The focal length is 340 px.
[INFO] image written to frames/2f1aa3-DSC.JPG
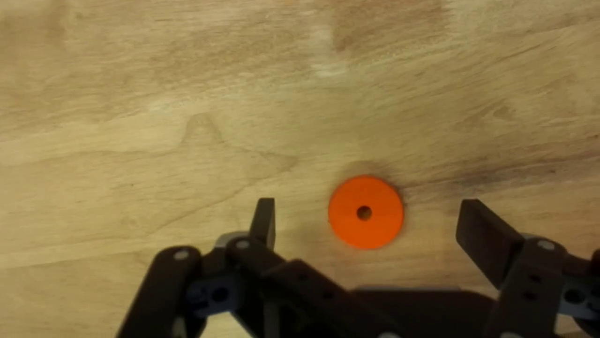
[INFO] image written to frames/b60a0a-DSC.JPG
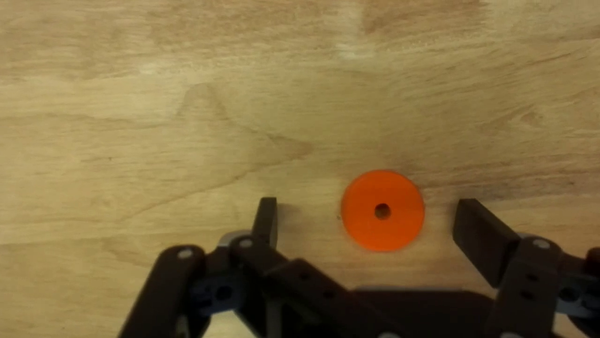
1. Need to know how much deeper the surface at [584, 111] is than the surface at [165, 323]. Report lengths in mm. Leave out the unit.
78
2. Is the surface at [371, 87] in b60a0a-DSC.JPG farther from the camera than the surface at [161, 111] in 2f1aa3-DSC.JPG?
No
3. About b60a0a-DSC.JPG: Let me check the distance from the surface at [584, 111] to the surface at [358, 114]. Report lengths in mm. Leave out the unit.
104
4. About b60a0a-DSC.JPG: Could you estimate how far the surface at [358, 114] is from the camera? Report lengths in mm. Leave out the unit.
162
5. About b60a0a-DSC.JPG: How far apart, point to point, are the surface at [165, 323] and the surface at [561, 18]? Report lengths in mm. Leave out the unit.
200
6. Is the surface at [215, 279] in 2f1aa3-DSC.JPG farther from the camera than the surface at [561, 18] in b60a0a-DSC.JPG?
No
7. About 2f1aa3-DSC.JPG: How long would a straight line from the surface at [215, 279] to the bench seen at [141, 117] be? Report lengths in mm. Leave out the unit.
122
